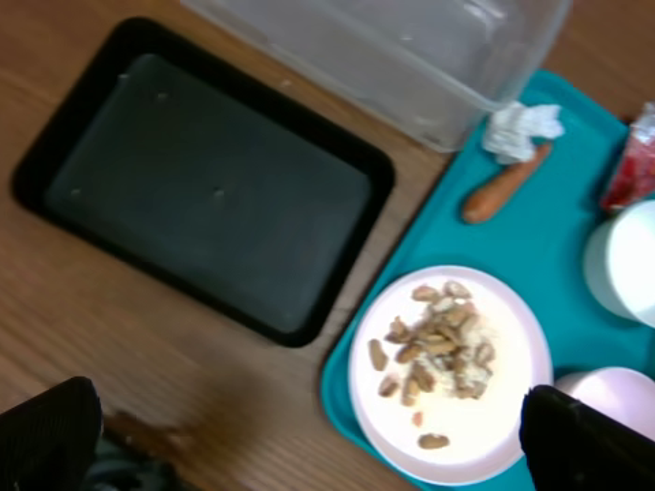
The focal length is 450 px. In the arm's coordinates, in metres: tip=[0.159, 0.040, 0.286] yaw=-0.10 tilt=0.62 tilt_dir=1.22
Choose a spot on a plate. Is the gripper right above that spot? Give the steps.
Plate: pixel (482, 452)
Going straight down, the gripper lands at: (250, 333)
Gap right in the image: about 0.207 m
Gap up in the image: about -0.104 m
Image right, in the arm's axes = (cos(yaw), sin(yaw)) = (cos(-0.10), sin(-0.10)) = (0.995, -0.100)
Image up, in the arm's axes = (-sin(yaw), cos(yaw)) = (0.100, 0.995)
Move = gap right * image right + gap up * image up = 0.207 * (0.995, -0.100) + (-0.104) * (0.100, 0.995) = (0.196, -0.124) m
Goal = tip + move = (0.159, 0.040) + (0.196, -0.124) = (0.355, -0.084) m
Distance to move = sqrt(0.196^2 + (-0.124)^2) = 0.232 m
Lined up (within 0.02 m)? 0.232 >= 0.02, so no
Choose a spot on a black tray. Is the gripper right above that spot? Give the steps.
Black tray: pixel (184, 168)
Going straight down, the gripper lands at: (250, 333)
Gap right in the image: about -0.061 m
Gap up in the image: about 0.143 m
Image right, in the arm's axes = (cos(yaw), sin(yaw)) = (cos(-0.10), sin(-0.10)) = (0.995, -0.100)
Image up, in the arm's axes = (-sin(yaw), cos(yaw)) = (0.100, 0.995)
Move = gap right * image right + gap up * image up = -0.061 * (0.995, -0.100) + 0.143 * (0.100, 0.995) = (-0.046, 0.148) m
Goal = tip + move = (0.159, 0.040) + (-0.046, 0.148) = (0.113, 0.188) m
Distance to move = sqrt((-0.046)^2 + 0.148^2) = 0.155 m
Lined up (within 0.02 m)? 0.155 >= 0.02, so no
